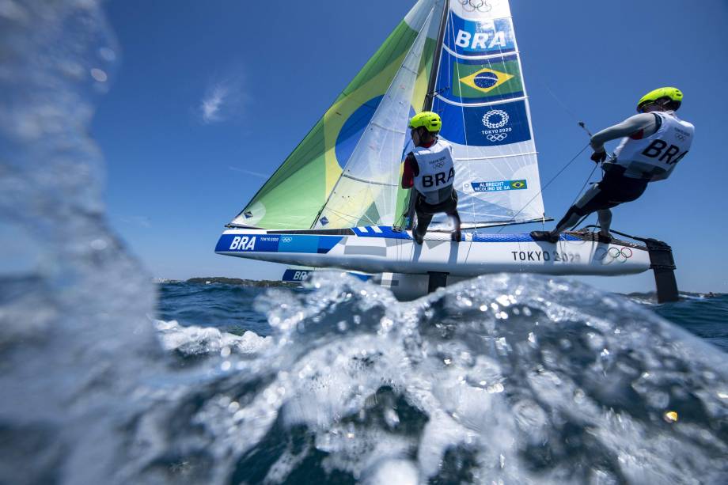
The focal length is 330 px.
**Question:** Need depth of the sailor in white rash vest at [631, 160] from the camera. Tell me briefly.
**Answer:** I'd estimate 324cm.

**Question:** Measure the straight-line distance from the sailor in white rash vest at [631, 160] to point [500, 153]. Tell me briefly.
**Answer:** About 286cm, straight-line.

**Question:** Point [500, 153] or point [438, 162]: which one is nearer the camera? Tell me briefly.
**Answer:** Point [438, 162].

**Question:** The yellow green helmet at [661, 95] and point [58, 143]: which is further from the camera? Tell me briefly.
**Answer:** It would be the yellow green helmet at [661, 95].

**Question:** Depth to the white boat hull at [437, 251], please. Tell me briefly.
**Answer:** Close to 422cm.

